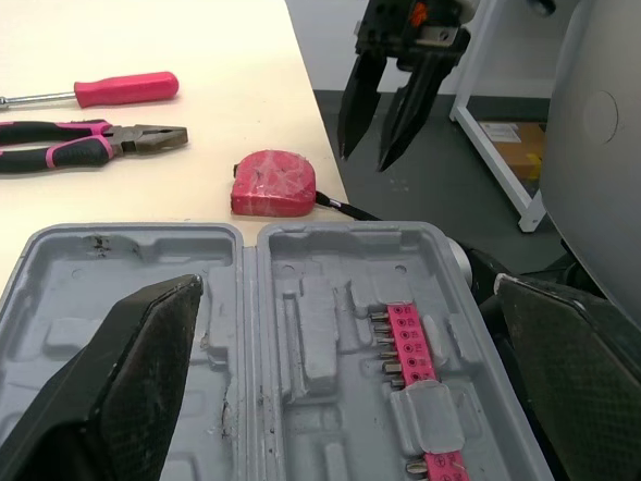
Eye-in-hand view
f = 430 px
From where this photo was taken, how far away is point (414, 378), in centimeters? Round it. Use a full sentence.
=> Seen from the camera, point (414, 378) lies at a depth of 21cm.
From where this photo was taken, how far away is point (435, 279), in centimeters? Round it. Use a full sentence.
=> Seen from the camera, point (435, 279) lies at a depth of 26cm.
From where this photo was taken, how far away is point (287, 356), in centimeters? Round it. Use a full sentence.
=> Seen from the camera, point (287, 356) lies at a depth of 21cm.
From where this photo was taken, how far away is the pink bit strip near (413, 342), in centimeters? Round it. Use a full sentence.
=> Seen from the camera, the pink bit strip near (413, 342) lies at a depth of 22cm.
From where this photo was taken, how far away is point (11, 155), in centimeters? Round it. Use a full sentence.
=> Seen from the camera, point (11, 155) lies at a depth of 29cm.
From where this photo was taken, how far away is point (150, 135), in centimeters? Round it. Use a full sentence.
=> Seen from the camera, point (150, 135) lies at a depth of 33cm.
